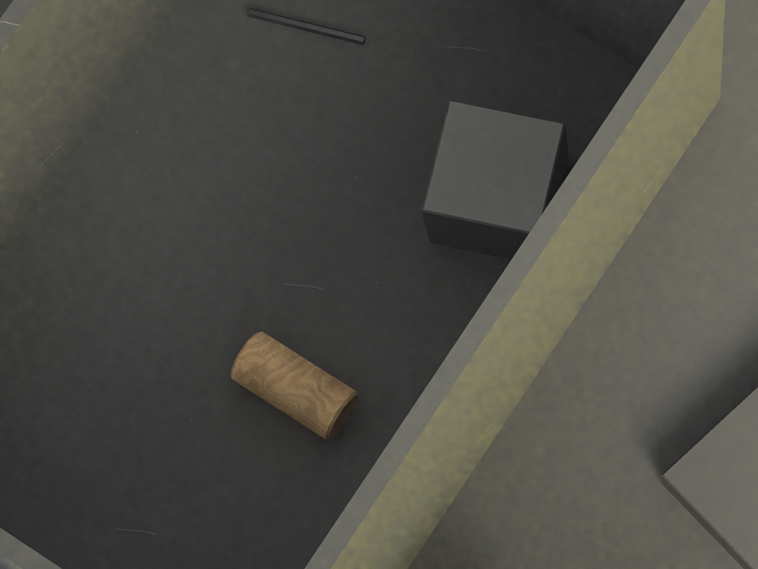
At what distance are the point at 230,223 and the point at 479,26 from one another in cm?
15.6

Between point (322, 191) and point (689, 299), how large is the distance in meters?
0.185

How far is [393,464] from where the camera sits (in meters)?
1.356

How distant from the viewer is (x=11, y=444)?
1.546 m

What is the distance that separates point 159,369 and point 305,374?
78mm

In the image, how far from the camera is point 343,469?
1.528m

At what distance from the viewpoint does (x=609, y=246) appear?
1.517m

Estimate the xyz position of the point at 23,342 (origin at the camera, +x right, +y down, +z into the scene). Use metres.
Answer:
(-0.172, 0.028, 1.558)

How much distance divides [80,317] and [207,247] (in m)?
0.070

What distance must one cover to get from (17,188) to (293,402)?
168mm

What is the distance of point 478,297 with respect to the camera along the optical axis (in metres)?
1.544

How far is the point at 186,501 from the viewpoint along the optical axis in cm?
153.1

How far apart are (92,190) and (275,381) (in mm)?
142

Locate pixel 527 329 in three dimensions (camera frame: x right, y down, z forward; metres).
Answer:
(0.067, 0.020, 1.447)

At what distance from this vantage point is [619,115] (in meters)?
1.387

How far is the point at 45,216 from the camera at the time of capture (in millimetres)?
1573

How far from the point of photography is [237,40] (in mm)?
1588

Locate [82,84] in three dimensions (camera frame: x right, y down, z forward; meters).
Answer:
(-0.141, -0.095, 1.535)
